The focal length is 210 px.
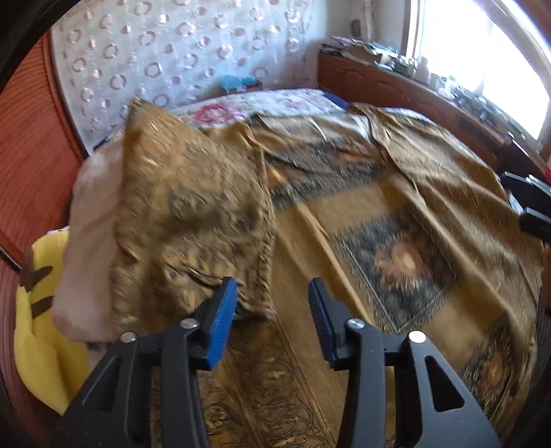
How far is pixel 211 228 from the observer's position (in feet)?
0.47

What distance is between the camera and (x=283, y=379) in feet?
0.32

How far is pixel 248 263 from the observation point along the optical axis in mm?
139

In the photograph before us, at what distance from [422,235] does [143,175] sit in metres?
0.23

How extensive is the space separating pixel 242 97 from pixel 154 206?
1.25 metres

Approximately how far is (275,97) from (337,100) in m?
0.40

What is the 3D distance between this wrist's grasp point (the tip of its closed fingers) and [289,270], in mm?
17

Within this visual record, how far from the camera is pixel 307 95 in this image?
45.22 inches

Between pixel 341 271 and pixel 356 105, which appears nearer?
pixel 341 271

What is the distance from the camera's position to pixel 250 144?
0.24m

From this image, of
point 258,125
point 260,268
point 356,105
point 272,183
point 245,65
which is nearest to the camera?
point 260,268

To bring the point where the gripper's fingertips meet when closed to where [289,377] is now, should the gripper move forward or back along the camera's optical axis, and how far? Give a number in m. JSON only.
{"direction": "back", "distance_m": 0.032}

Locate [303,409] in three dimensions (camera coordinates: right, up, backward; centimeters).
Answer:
(1.7, -10.1, -8.5)

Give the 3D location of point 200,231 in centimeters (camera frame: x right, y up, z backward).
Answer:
(-4.9, -0.1, -13.7)

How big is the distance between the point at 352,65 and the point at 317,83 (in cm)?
57.9

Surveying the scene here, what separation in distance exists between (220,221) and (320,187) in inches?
3.92

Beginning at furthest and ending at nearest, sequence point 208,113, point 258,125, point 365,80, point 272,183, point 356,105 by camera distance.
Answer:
1. point 365,80
2. point 208,113
3. point 356,105
4. point 258,125
5. point 272,183

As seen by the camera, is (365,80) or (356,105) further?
(365,80)

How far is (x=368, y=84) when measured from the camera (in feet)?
4.23

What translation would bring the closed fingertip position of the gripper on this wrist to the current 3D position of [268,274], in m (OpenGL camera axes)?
(-0.003, 0.005, -0.008)

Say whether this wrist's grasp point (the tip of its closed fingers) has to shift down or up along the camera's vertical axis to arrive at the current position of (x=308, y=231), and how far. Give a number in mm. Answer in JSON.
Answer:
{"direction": "up", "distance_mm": 33}

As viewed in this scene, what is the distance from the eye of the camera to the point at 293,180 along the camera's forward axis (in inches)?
7.88

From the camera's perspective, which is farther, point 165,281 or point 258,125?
point 258,125

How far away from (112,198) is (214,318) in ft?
0.50

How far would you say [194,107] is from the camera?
1.02 metres

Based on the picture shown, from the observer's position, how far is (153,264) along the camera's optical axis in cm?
11.1

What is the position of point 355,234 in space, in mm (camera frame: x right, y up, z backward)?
(66, -4, -160)
